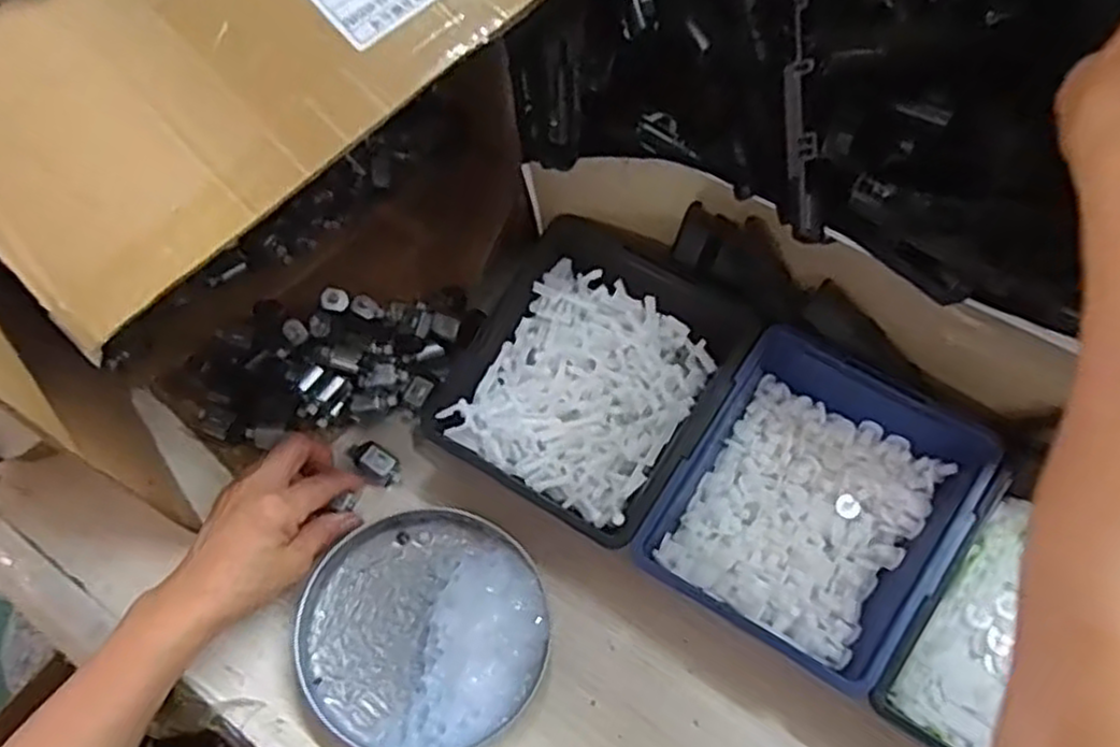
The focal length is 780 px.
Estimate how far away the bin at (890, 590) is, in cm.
45.8
